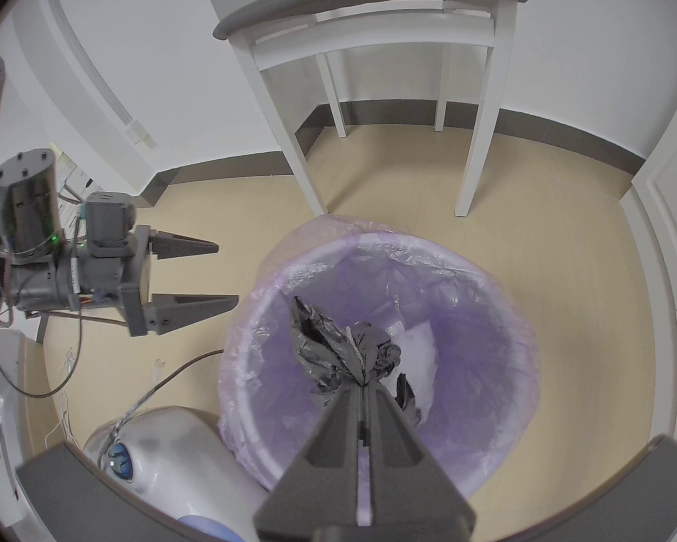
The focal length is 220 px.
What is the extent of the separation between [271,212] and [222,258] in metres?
0.185

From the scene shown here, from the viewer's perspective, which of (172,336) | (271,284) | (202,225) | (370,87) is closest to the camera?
(271,284)

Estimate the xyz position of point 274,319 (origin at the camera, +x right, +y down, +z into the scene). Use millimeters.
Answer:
(-59, 44, 192)

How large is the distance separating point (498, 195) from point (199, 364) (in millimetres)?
839

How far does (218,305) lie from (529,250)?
0.555 metres

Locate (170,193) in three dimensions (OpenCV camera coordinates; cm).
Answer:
(-81.9, -37.1, 87.4)

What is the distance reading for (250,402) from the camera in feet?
0.504

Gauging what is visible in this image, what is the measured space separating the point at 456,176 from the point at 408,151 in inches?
6.69

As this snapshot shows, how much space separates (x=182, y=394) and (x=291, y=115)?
808mm

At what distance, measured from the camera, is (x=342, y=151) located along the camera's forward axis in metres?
0.647

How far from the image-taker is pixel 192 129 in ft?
1.823

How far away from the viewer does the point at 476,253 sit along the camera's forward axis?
39.8 cm

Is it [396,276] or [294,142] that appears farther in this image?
[294,142]

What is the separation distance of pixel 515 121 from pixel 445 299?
74.6 centimetres

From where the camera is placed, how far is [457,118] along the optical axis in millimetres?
554

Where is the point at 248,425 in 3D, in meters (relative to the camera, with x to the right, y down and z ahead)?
(-0.072, 0.119, 0.141)

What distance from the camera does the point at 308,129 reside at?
660mm

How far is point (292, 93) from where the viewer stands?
1.776ft

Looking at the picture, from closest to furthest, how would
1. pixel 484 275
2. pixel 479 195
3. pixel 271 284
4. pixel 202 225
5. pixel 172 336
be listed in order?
pixel 484 275 < pixel 271 284 < pixel 479 195 < pixel 172 336 < pixel 202 225

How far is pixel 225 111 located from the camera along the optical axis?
1.575ft

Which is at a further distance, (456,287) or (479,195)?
(479,195)

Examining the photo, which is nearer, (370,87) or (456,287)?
(456,287)

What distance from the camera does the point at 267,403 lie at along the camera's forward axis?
16.7cm
